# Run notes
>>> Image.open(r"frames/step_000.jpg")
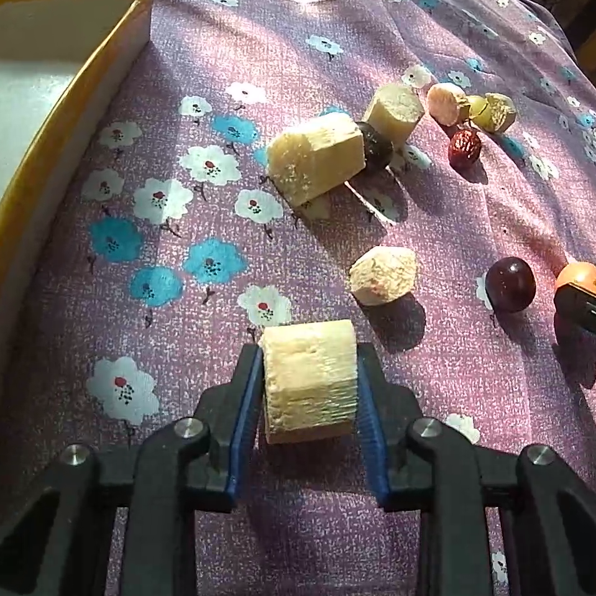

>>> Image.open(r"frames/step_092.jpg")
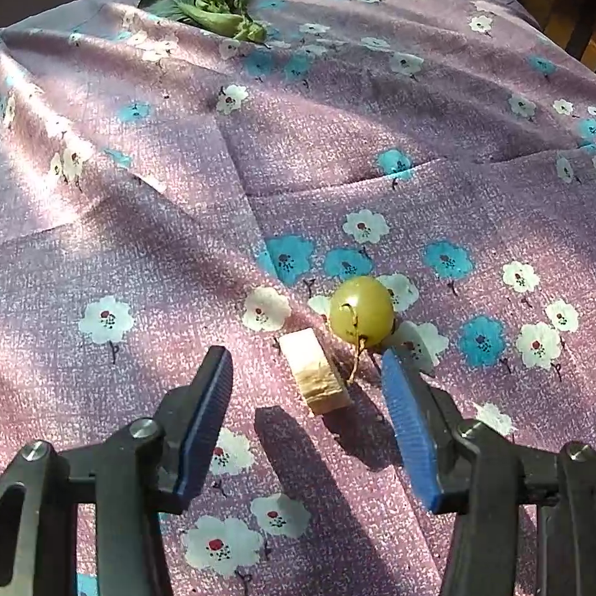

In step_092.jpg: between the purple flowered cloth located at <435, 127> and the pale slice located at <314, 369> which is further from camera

purple flowered cloth

